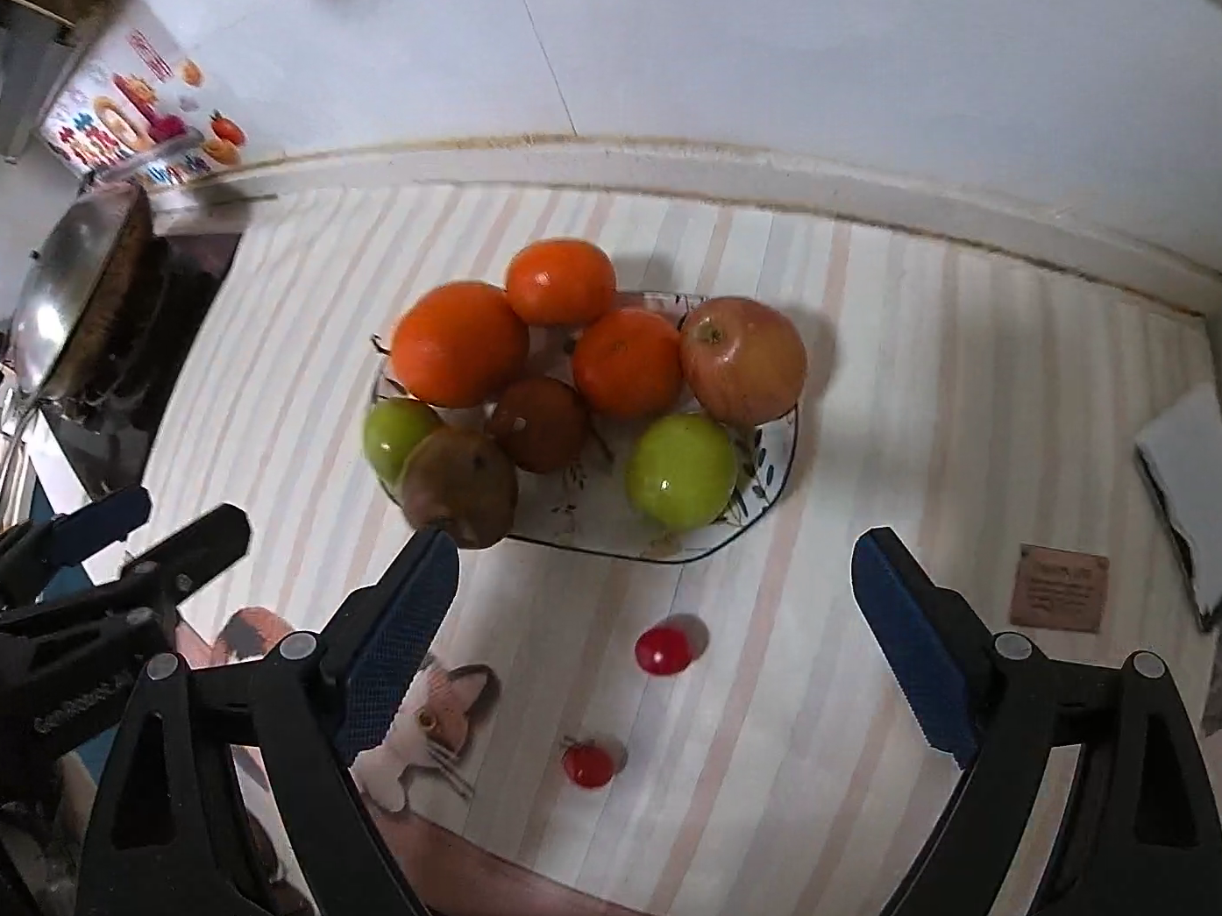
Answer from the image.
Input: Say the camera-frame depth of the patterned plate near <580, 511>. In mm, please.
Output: 303 millimetres.
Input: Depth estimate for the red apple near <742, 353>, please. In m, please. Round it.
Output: 0.25 metres.
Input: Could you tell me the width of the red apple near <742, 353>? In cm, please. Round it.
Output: 6 centimetres.
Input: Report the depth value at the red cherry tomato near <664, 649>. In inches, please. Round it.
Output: 10 inches.
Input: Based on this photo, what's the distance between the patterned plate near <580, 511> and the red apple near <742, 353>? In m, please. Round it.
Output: 0.13 metres.
